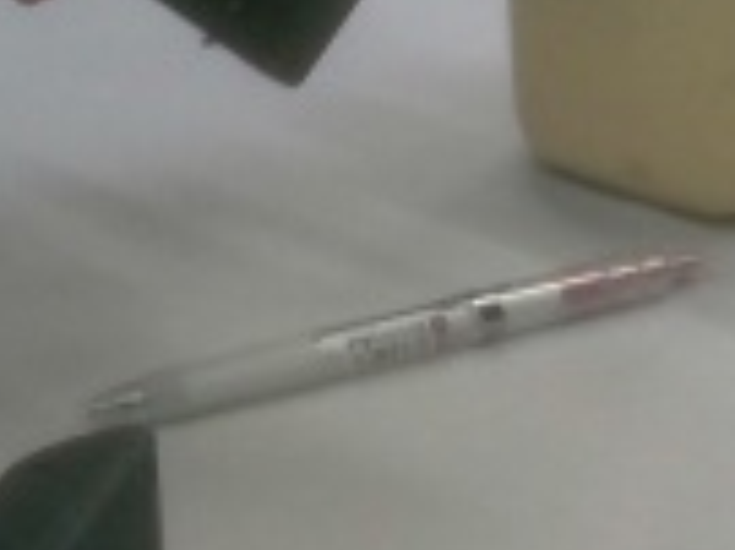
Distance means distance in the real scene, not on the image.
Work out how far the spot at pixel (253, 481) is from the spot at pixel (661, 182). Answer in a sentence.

The spot at pixel (253, 481) and the spot at pixel (661, 182) sit about 13.4 centimeters from each other.

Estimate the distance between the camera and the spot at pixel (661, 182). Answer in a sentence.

The spot at pixel (661, 182) has a depth from the camera of 30.4 centimeters.

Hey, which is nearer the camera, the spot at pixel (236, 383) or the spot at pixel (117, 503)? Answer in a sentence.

Weighing the spot at pixel (236, 383) against the spot at pixel (117, 503) for camera distance, the nearer is the spot at pixel (117, 503).

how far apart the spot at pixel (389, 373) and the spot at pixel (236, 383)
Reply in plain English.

Straight-line distance, the spot at pixel (389, 373) to the spot at pixel (236, 383): 3.5 centimeters.

